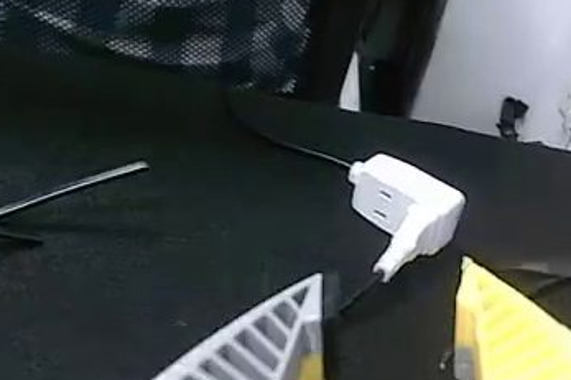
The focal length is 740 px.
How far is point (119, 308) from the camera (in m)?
0.267
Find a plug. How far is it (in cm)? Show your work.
Location: (399, 199)
Endpoints: (394, 157), (427, 254)
Size in pixels = √((427 − 394)² + (254 − 157)²) = 102 px
Actual size ≈ 4.9 cm
Depth = focal length × actual size ÷ size in pixels = 740 × 4.9 ÷ 102 = 35.5 cm
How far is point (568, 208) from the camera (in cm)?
40.7
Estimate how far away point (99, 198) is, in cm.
31.6
